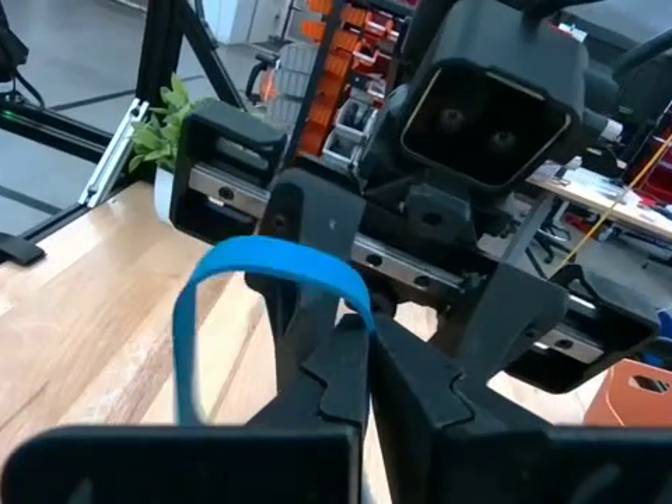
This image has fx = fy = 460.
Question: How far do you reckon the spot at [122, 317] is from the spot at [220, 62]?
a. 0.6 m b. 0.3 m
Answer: b

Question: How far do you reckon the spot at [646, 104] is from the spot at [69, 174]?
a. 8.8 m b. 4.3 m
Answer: b

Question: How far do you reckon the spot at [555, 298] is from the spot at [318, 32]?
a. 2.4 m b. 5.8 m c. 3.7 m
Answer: a

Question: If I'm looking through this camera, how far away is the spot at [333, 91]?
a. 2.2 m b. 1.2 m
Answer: a

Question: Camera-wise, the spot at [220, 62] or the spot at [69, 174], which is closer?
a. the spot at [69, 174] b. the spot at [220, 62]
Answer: b

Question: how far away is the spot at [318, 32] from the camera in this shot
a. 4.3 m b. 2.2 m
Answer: b

